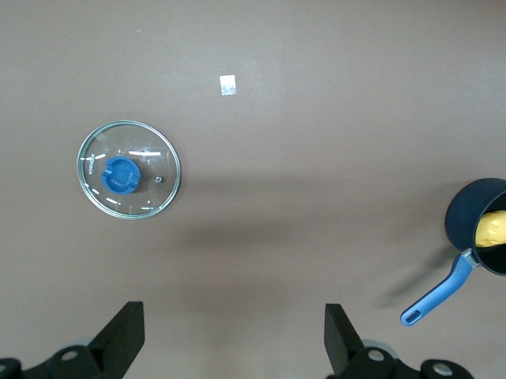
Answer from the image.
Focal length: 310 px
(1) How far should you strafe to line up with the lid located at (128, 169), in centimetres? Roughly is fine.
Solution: Best guess: 20 cm left.
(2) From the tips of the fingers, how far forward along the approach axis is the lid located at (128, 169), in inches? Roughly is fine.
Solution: Approx. 14 in.
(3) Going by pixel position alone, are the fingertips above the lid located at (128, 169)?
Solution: No.
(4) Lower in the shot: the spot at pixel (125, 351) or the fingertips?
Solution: The spot at pixel (125, 351) is lower in the shot.
